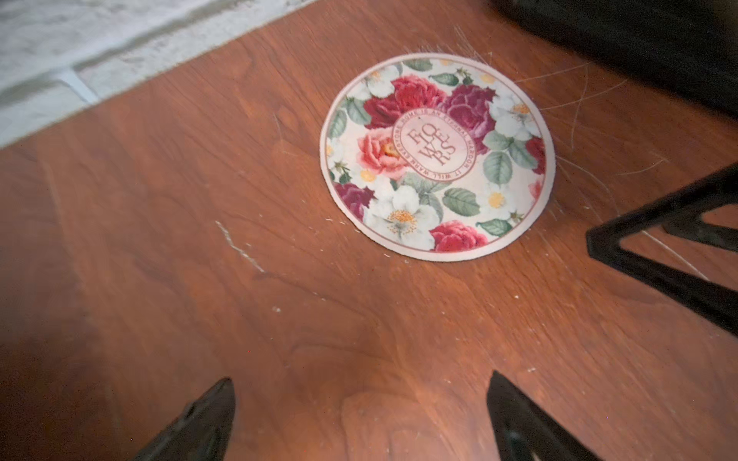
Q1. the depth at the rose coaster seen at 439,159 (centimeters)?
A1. 20.7

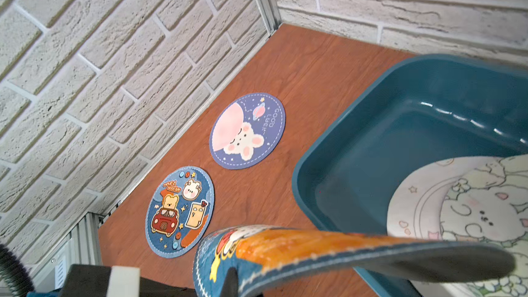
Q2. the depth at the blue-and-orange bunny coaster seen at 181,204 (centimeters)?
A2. 43.9

